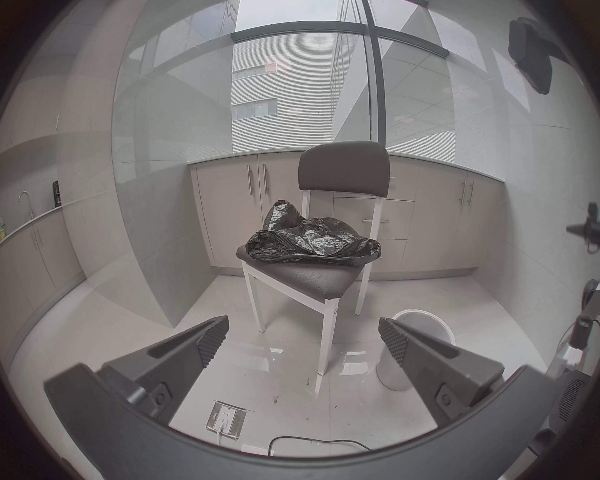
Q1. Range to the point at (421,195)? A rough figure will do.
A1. 0.73 m

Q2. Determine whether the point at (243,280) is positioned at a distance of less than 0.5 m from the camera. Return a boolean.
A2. false

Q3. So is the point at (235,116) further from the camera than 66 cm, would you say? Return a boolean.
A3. true

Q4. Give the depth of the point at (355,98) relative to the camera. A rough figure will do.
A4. 0.97 m

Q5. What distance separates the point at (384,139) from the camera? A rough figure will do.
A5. 0.99 m

